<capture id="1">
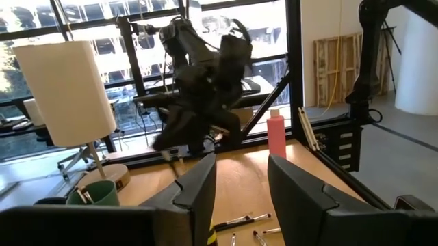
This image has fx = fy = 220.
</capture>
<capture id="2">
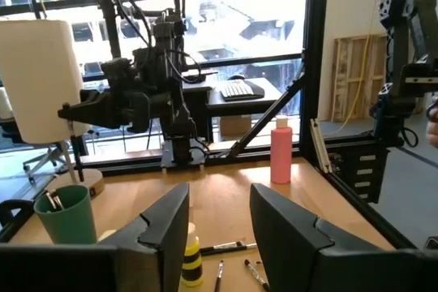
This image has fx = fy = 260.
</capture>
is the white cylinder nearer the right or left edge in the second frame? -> left
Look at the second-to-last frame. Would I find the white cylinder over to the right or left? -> left
